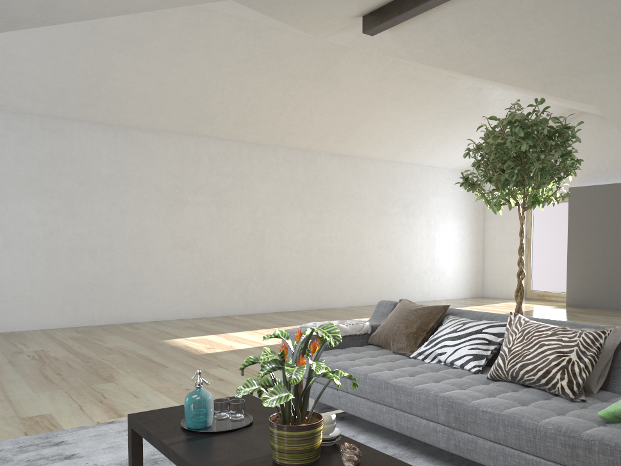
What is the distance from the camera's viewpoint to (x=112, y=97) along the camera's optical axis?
7.68 metres

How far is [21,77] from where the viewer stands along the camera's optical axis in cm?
704

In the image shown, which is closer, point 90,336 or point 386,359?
point 386,359

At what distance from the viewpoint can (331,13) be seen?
575 cm

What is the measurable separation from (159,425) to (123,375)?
2.67 meters

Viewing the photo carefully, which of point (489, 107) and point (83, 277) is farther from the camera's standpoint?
point (489, 107)

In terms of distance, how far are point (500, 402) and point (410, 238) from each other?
908 cm

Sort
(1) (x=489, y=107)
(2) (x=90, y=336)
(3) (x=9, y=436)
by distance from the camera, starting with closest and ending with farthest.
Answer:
1. (3) (x=9, y=436)
2. (2) (x=90, y=336)
3. (1) (x=489, y=107)

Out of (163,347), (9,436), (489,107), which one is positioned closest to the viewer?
(9,436)

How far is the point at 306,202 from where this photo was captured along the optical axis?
997cm

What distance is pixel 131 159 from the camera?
8375 mm

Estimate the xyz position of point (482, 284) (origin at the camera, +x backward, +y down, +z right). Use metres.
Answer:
(-12.51, 1.15, 3.88)

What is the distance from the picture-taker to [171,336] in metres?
7.00

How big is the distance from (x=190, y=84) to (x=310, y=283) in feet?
12.8

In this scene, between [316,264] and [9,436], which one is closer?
[9,436]

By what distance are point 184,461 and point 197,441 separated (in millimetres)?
186

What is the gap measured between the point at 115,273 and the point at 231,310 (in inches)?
73.6

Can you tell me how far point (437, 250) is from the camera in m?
11.7

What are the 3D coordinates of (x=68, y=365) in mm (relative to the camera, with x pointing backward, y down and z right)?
(-5272, 1211, -2191)

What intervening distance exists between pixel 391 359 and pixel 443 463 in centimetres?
77

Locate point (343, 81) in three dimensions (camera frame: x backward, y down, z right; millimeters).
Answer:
(-8282, -2152, 474)

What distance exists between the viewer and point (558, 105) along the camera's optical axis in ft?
33.5

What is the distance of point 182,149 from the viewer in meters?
8.79
